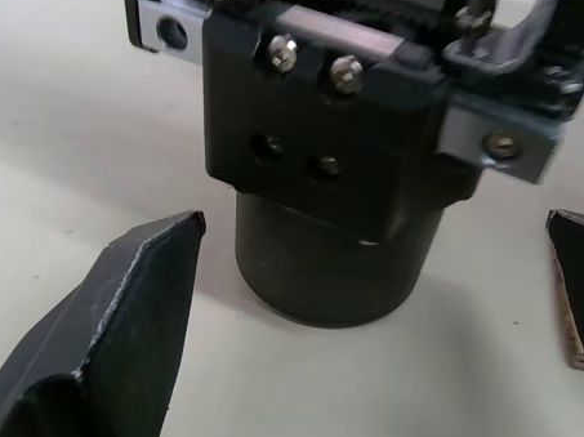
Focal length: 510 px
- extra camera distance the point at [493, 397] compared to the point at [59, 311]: 3.6 cm
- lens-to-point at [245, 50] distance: 7.4 cm
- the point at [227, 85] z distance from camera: 7.9 cm
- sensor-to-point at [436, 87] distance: 6.7 cm
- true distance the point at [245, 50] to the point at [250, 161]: 1.8 cm
